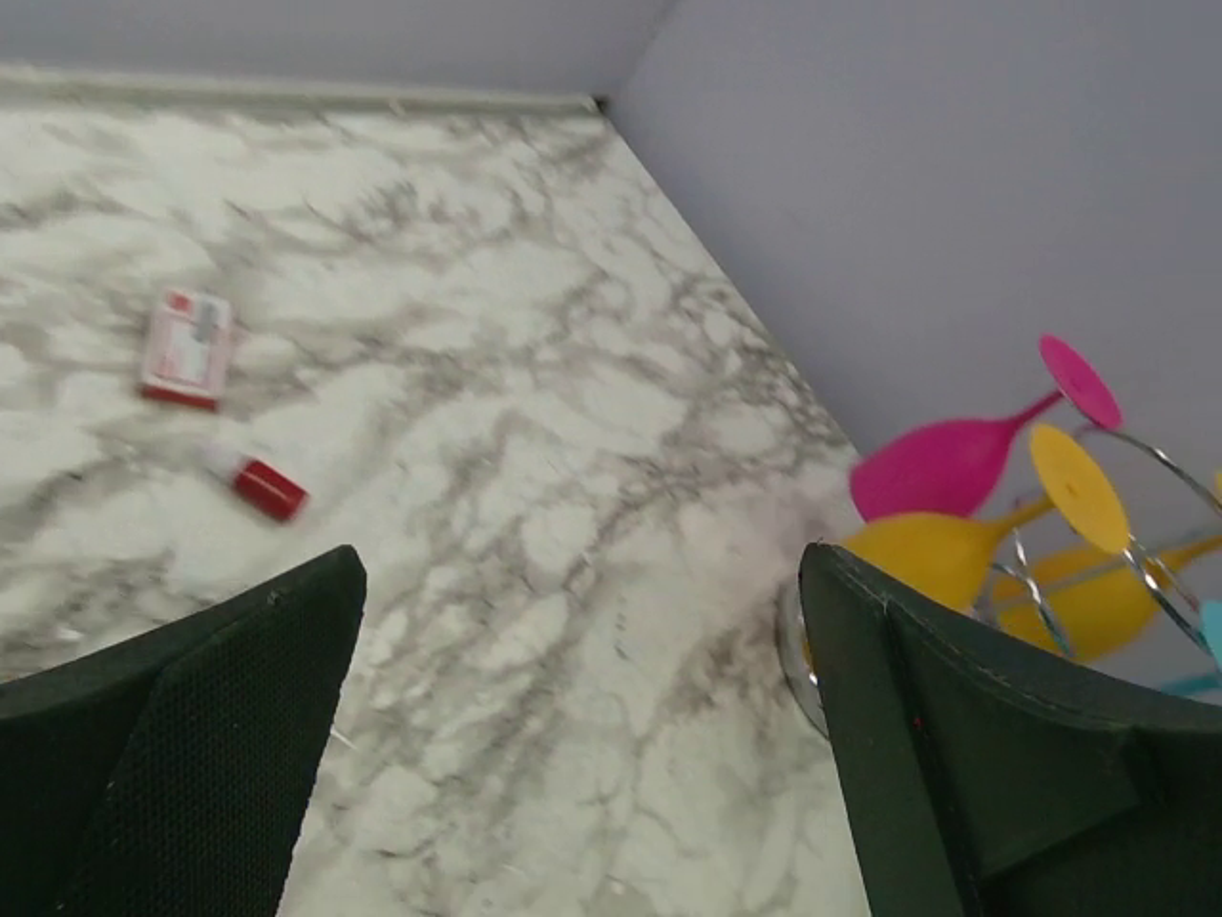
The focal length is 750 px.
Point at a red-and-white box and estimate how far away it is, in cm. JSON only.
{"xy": [188, 348], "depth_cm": 39.3}
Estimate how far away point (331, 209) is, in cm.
52.0
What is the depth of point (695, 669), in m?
0.497
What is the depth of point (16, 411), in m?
0.346
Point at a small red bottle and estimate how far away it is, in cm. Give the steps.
Position in the image: (252, 478)
Opposite edges: (205, 448), (299, 511)
Size in pixels = sqrt((299 - 205)^2 + (511 - 448)^2) = 113 px
True size ≈ 6.0 cm
Distance = focal length * true size / size in pixels = 750 * 6.0 / 113 = 39.8 cm
